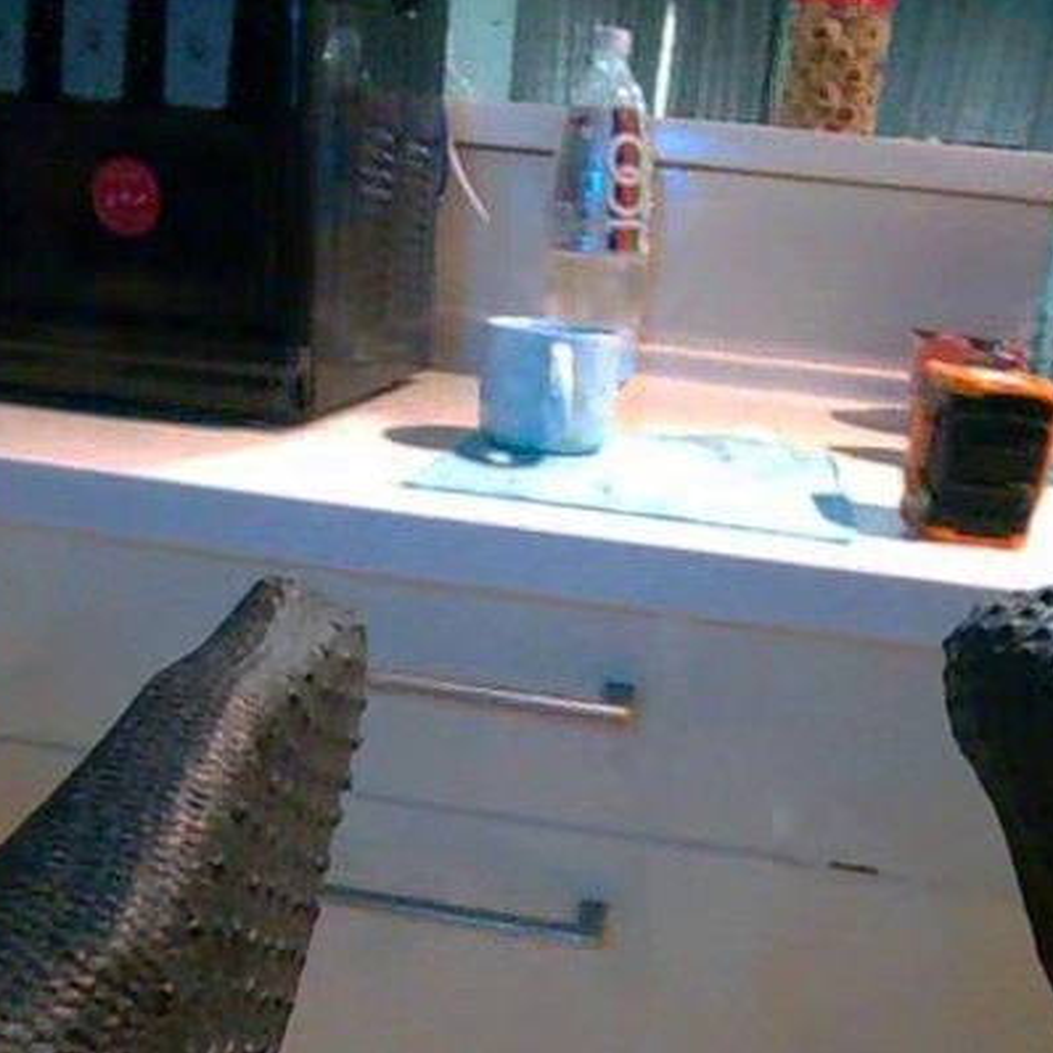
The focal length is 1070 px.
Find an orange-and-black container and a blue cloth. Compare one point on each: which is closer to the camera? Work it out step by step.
Orange-and-black container: pixel (982, 453), depth ~ 50.0 cm
Blue cloth: pixel (657, 480), depth ~ 57.3 cm
Comparison: 50.0 < 57.3
Answer: orange-and-black container
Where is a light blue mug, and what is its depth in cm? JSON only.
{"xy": [548, 387], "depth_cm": 59.5}
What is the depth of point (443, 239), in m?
0.914
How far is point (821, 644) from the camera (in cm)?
46.8
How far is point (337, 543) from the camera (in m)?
0.481
